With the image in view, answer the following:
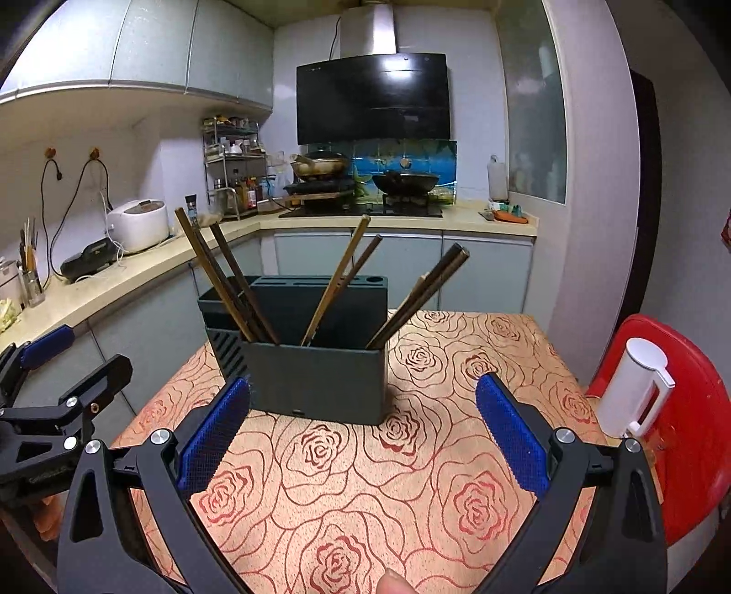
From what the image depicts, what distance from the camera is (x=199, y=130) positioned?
109.6cm

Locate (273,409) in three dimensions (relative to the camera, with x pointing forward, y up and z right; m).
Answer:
(0.332, -0.141, -0.116)

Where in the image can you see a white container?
(635,393)

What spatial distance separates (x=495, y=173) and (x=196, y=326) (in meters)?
1.55

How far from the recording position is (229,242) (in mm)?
1013

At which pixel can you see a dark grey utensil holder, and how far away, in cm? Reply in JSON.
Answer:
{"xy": [320, 379], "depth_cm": 29.4}

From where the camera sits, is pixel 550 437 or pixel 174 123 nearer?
pixel 550 437

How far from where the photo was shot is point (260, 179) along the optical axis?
1.53 metres

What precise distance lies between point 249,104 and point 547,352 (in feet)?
5.67

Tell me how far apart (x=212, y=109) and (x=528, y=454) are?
1.70 m

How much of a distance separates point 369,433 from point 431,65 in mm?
1613

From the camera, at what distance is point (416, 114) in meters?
1.21

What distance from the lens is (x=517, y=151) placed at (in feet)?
3.66

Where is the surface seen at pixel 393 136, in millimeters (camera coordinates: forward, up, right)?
(1295, 855, 157)

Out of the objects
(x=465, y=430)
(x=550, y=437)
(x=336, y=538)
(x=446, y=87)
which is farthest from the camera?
(x=446, y=87)

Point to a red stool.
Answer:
(676, 411)

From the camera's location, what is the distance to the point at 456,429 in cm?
30.1

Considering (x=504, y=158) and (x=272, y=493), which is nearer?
(x=272, y=493)

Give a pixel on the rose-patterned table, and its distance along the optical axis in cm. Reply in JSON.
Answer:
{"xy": [411, 480], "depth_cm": 24.4}

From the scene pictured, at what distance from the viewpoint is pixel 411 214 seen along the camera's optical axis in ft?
3.74

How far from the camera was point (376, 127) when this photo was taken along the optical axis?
129.0cm
